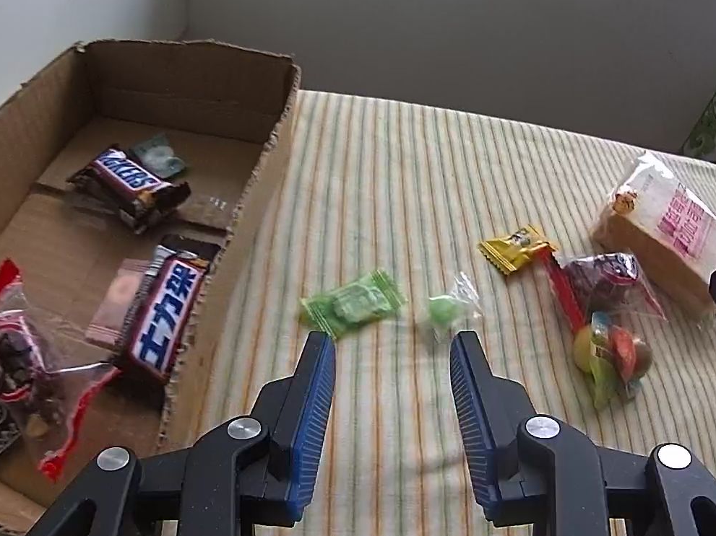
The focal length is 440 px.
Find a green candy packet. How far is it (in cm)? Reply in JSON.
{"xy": [371, 299], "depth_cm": 21.1}
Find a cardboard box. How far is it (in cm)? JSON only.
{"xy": [222, 100], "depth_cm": 25.5}
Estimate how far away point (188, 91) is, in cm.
25.1
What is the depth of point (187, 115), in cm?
26.1
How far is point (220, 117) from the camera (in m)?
0.261
